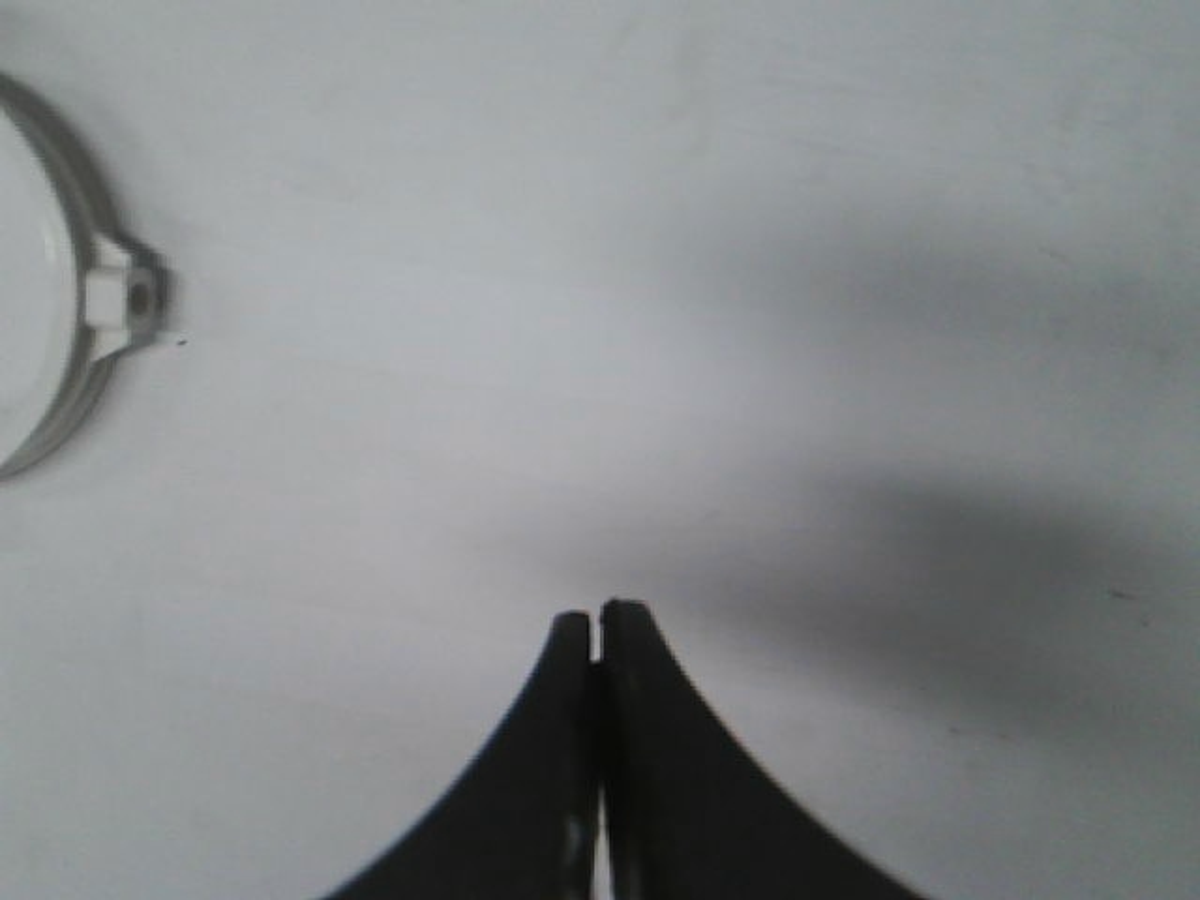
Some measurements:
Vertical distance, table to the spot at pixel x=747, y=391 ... 0.000m
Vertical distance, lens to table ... 0.249m
